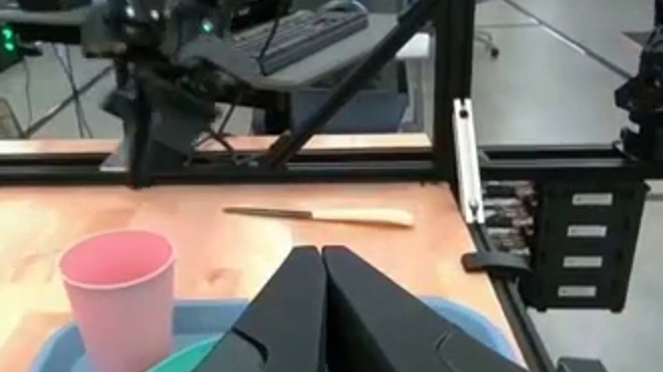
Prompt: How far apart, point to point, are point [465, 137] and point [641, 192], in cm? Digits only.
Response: 23.5

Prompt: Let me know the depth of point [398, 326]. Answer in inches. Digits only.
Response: 3.1

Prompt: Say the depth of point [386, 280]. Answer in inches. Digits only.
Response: 3.7

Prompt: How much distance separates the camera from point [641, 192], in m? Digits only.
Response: 0.839

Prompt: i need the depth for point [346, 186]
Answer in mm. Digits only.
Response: 834

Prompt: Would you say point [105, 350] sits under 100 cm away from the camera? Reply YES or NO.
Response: YES

